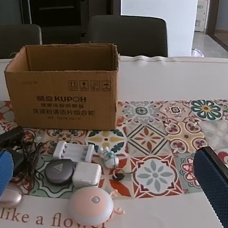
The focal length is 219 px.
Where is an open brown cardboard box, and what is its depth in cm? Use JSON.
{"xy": [63, 91], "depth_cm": 43.0}
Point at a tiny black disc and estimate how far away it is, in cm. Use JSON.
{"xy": [119, 175], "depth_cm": 37.8}
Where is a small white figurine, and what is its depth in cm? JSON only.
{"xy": [108, 158], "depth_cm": 39.2}
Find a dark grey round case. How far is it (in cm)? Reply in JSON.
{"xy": [58, 172], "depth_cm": 36.0}
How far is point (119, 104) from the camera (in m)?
0.58
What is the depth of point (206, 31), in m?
3.58
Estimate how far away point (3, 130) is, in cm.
48.9
